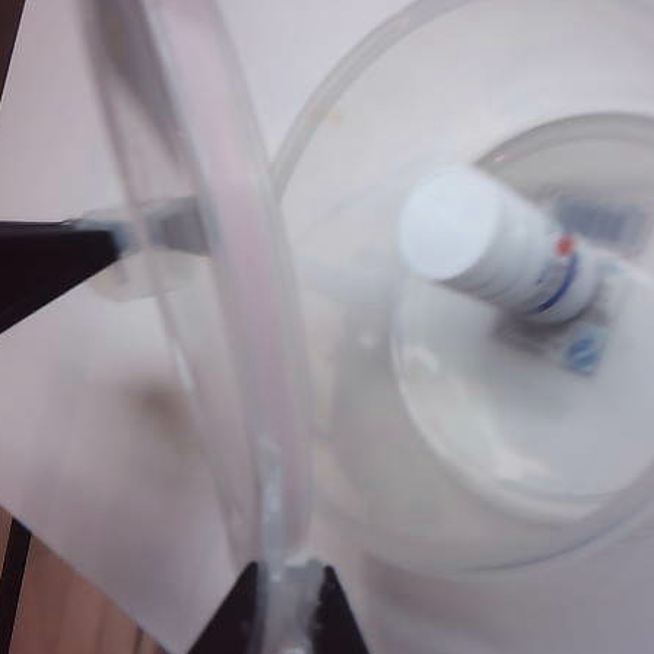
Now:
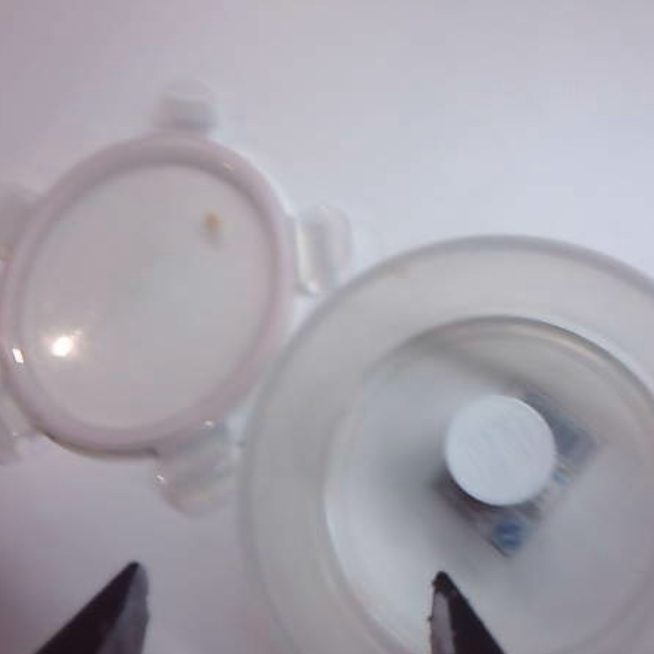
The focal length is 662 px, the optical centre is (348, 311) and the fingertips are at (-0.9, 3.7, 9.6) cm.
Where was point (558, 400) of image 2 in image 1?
[593, 191]
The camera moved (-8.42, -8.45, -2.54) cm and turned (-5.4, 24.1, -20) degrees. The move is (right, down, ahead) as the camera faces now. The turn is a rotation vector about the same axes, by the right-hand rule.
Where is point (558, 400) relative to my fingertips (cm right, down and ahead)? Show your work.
In image 1: (593, 191)
Lens distortion: small
With the camera's turn undone = (593, 191) rotated by (5.4, -24.1, 20) degrees = (346, 177)
Parallax in y = 177 - 400 = -223 px
Pixels from centre = 177 - 311 = -134 px
Depth = (focal length · move down - pixels from centre · move ahead) / parallax = (662 · (-8.45) - (-134) · (-2.54)) / (-223) = (-5593.9 - 340.36) / (-223) = -5934.26 / (-223) = 26.6 cm
Right of the camera = (x - centre x) · depth / focal length = (558 - 348) · 26.6 / 662 = 8.4 cm
Down from the camera = (y - centre y) · depth / focal length = (400 - 311) · 26.6 / 662 = 3.6 cm
Offset = (right, down, depth) - fingertips = (8.4, 3.6, 26.6) - (-0.9, 3.7, 9.6) = (9.3, -0.1, 17.0) cm
Between the fingers? no
